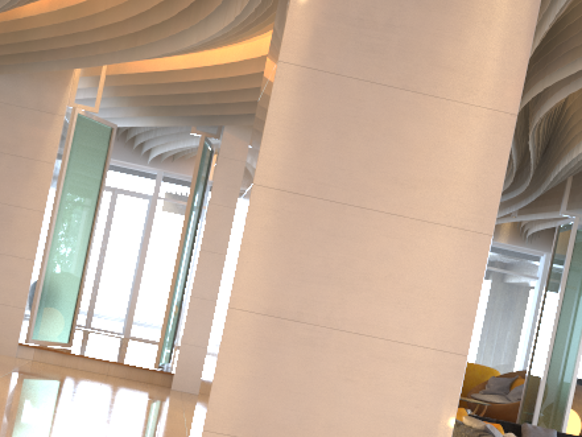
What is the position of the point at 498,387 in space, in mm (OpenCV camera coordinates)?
(3476, 2834, 19474)

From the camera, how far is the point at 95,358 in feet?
50.6

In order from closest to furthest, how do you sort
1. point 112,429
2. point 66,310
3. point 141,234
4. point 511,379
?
point 112,429, point 66,310, point 511,379, point 141,234

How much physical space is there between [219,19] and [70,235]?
260 inches

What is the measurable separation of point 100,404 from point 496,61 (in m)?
6.97

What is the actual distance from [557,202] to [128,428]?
30.3 feet

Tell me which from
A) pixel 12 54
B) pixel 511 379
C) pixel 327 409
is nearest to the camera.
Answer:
pixel 327 409

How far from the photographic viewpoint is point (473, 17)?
19.8ft

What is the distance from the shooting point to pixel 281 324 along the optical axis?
5.83 m

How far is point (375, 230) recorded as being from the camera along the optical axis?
5.91 metres

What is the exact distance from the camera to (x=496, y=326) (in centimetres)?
2357

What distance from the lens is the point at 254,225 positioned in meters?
5.84

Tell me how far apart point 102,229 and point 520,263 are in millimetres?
8396

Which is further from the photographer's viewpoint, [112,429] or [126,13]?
[126,13]

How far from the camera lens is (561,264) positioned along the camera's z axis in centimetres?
1651

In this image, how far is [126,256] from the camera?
2287cm

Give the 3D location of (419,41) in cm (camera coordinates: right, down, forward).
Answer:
(64, -88, 599)

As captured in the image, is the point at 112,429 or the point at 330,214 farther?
the point at 112,429

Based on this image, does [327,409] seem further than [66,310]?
No

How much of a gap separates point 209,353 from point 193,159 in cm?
1606

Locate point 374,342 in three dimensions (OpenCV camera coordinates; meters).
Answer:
(0.42, 0.63, 5.87)

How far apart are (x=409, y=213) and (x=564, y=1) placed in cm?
223

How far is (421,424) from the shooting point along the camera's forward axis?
19.3 ft
